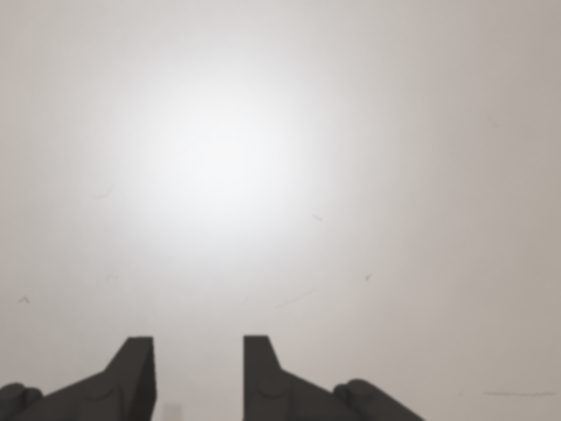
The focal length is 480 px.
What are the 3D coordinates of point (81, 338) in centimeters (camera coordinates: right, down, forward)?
(-6.1, 3.9, 14.1)

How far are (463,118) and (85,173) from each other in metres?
0.104

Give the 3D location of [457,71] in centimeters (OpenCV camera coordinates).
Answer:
(4.7, -3.7, 13.0)

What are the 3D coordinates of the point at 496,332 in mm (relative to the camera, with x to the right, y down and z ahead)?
(66, 38, 152)

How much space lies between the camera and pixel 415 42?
0.417 feet

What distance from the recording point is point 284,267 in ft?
0.462

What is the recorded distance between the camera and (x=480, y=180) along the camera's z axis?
0.456 ft

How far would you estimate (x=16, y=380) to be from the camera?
0.470 ft

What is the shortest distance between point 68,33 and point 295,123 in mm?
63

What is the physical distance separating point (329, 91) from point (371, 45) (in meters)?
0.016

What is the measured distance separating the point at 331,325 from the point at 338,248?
0.025m

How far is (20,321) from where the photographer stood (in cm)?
13.8

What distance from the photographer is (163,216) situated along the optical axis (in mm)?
134

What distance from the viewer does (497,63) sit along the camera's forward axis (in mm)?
131

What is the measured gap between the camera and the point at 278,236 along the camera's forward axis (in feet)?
0.453

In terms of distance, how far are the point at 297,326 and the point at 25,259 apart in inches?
3.25

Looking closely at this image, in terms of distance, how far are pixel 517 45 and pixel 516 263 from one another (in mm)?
62

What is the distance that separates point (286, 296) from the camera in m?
0.143
